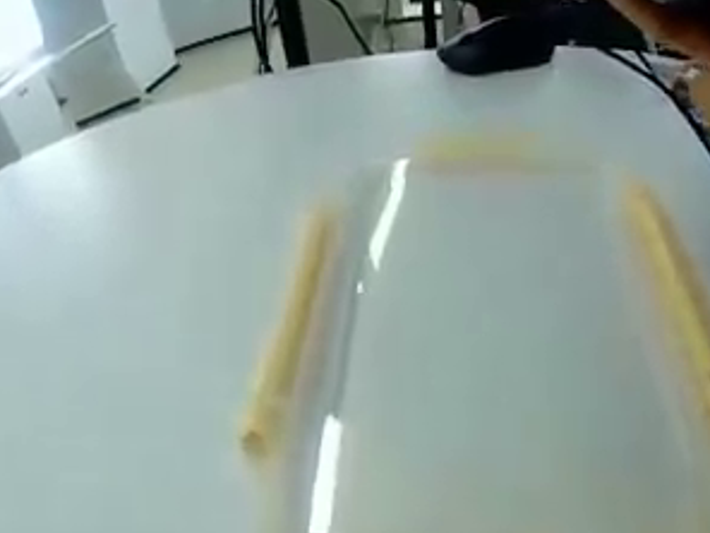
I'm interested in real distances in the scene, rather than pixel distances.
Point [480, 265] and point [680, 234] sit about 0.093 m from each other.
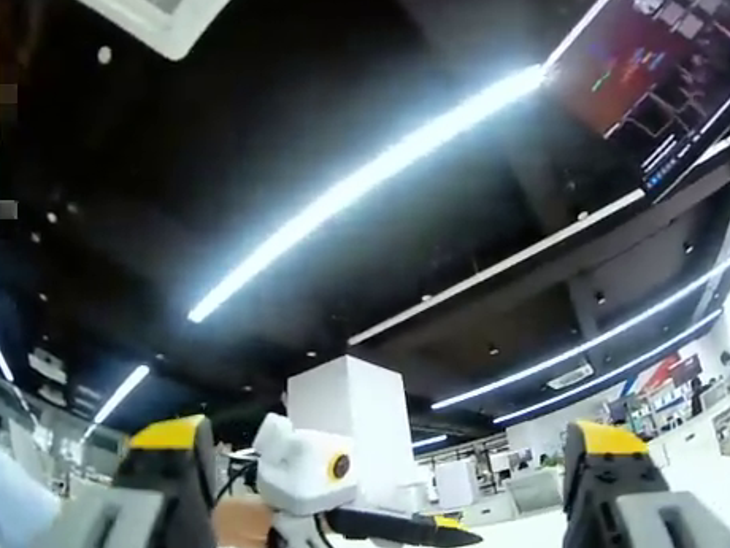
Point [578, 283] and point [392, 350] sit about 2.379 m from each other.
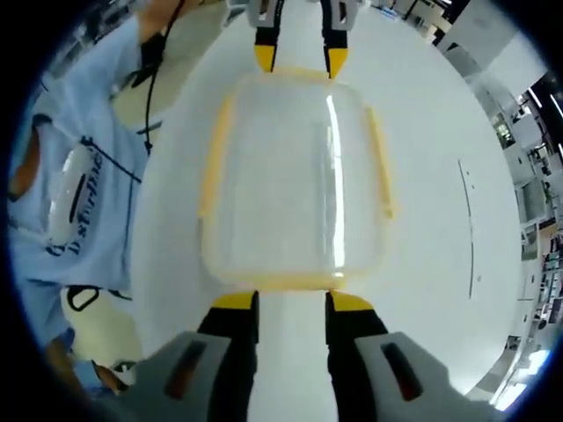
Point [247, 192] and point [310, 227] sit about 0.081 m from each other.
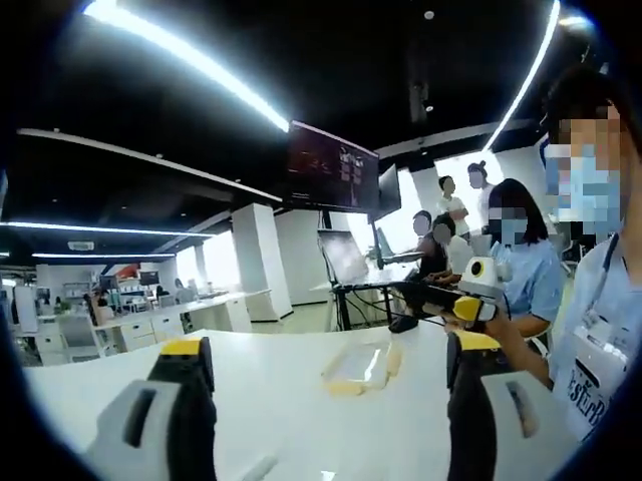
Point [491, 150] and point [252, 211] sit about 5.666 m from each other.
